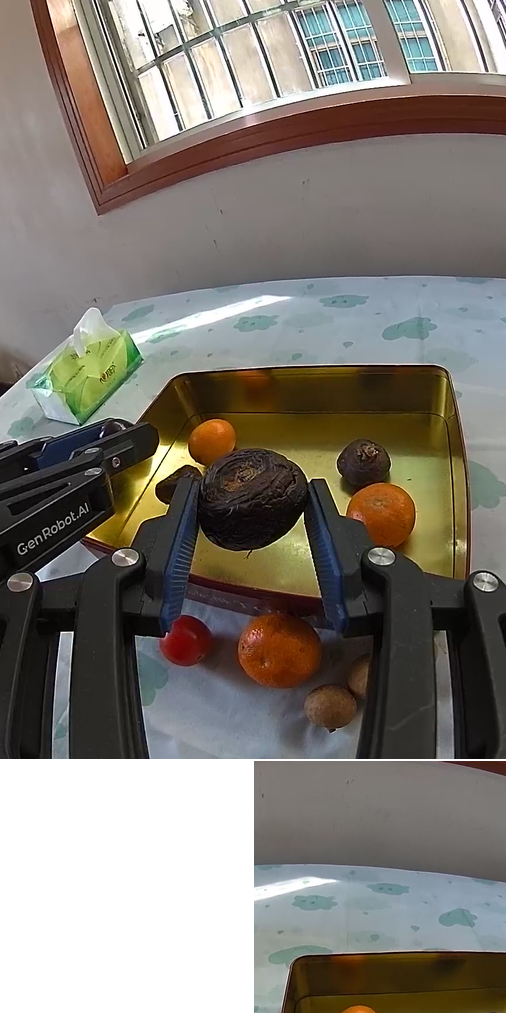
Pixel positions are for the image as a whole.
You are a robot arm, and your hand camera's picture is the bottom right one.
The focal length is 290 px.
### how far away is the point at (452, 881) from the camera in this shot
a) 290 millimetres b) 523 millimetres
b

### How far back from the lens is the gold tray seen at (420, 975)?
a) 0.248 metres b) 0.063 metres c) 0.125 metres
a

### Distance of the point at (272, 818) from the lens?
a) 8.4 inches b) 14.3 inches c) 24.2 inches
c

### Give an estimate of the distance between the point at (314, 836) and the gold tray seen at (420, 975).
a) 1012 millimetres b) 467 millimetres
b

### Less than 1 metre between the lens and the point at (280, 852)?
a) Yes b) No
a

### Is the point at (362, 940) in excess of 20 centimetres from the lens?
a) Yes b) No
a

